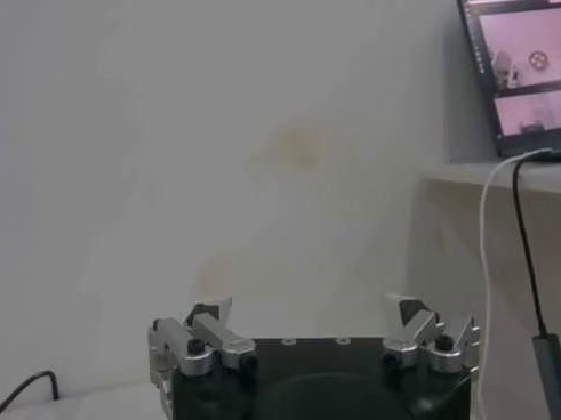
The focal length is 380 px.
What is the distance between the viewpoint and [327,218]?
0.60 meters

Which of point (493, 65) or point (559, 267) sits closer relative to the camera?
point (493, 65)

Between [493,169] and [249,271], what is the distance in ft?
1.20

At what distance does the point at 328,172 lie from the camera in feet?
1.95

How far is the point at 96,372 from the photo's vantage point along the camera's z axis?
563mm

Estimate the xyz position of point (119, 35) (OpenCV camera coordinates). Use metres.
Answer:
(-0.226, -0.244, 0.535)

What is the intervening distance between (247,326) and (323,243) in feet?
0.59

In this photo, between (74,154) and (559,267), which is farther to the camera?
(559,267)

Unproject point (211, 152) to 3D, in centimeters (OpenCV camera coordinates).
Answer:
(-10.2, -8.5, 56.4)

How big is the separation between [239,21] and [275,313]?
17.62 inches

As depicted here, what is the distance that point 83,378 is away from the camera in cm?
56.1

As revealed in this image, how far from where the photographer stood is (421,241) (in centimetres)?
62.8

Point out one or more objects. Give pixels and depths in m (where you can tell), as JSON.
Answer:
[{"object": "cable", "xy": [486, 263]}, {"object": "laptop", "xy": [555, 67], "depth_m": 0.566}]

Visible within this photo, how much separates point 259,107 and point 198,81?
0.10 m

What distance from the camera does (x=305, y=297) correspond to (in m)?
0.60

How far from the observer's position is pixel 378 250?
61.8 cm

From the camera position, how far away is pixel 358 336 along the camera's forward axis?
62.4 cm
